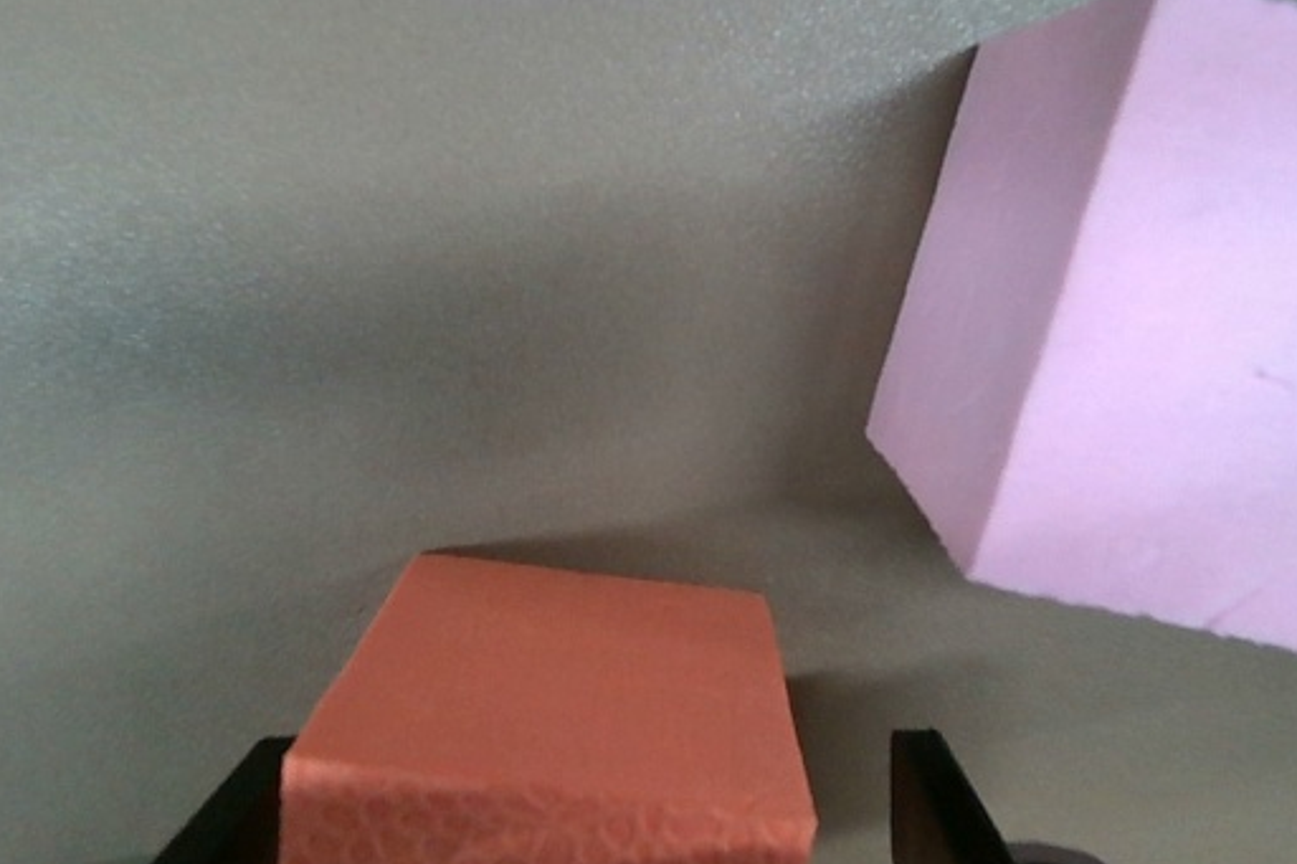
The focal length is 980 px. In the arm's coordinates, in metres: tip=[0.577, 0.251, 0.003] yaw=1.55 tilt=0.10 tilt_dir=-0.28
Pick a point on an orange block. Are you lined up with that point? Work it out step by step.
Orange block: pixel (540, 725)
Spot straight below the gripper: (609, 718)
Gap right in the image ~ -0.004 m
Gap up in the image ~ 0.028 m
Image right, in the arm's axes = (cos(yaw), sin(yaw)) = (cos(1.55), sin(1.55)) = (0.021, 1.000)
Image up, in the arm's axes = (-sin(yaw), cos(yaw)) = (-1.000, 0.021)
Move = gap right * image right + gap up * image up = -0.004 * (0.021, 1.000) + 0.028 * (-1.000, 0.021) = (-0.028, -0.003) m
Goal = tip + move = (0.577, 0.251) + (-0.028, -0.003) = (0.549, 0.248) m
Distance to move = sqrt((-0.028)**2 + (-0.003)**2) = 0.028 m
Lined up (within 0.02 m)? 0.028 >= 0.02, so no
